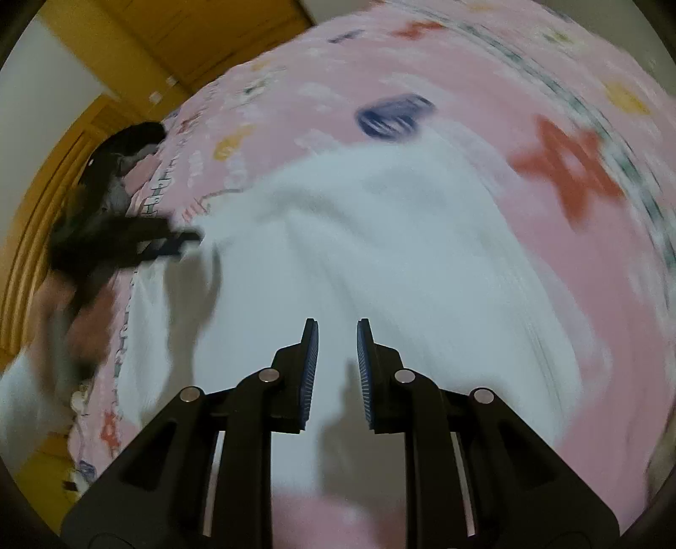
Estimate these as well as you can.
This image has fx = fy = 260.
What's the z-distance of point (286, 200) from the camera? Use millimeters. 323 millimeters
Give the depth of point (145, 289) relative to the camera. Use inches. 17.1 inches
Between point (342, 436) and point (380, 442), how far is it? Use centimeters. 3.4 centimeters
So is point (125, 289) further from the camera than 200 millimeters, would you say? yes
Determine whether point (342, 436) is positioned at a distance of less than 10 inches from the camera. yes
